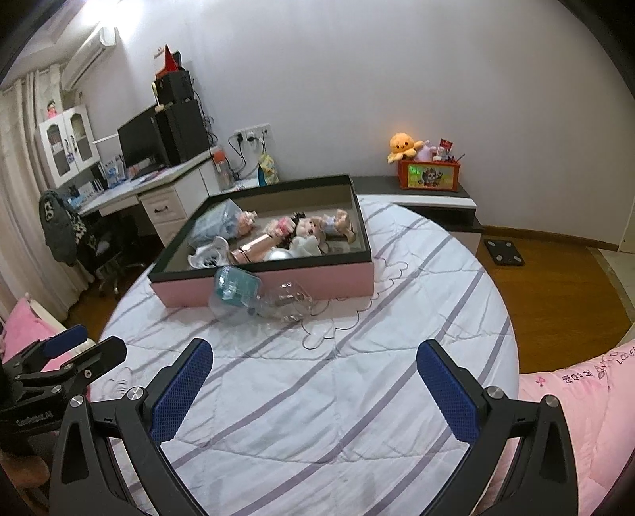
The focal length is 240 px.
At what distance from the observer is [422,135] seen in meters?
1.127

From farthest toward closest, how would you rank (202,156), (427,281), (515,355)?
(202,156)
(427,281)
(515,355)

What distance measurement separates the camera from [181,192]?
109.1 centimetres

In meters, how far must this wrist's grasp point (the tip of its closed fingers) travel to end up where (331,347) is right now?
0.101

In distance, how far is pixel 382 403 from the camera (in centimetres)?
17.1

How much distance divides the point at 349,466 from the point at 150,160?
201.6 centimetres

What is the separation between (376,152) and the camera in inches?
49.68

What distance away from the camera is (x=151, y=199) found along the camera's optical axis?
3.552ft

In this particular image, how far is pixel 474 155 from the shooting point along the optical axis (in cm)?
110.9

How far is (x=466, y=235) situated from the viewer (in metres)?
1.065

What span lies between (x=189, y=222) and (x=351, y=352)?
331mm

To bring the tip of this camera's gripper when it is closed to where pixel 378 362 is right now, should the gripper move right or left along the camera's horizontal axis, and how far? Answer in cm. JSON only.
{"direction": "right", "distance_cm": 5.7}

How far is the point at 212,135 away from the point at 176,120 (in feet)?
1.112

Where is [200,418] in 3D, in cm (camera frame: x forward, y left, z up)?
(17.6, 10.2, -13.2)

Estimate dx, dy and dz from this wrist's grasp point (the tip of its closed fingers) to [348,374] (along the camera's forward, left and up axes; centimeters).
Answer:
(6.8, -3.0, -5.2)

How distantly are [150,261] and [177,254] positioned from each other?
6.055 ft

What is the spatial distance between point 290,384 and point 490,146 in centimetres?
161.0

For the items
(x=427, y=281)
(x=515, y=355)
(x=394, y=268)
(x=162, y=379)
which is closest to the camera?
(x=162, y=379)

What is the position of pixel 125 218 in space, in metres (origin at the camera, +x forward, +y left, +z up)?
(1.565, 1.554, 0.448)

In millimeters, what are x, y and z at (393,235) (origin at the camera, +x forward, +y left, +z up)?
(335, -115, 52)

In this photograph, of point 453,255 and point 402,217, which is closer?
point 453,255

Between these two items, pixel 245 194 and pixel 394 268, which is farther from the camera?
pixel 245 194

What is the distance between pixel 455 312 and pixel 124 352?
291 mm

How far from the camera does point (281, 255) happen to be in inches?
10.61

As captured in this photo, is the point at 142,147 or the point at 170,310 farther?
the point at 142,147

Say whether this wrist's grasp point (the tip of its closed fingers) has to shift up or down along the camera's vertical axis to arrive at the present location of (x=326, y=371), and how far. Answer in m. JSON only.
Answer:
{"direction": "down", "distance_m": 0.051}

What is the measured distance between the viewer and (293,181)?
415 mm
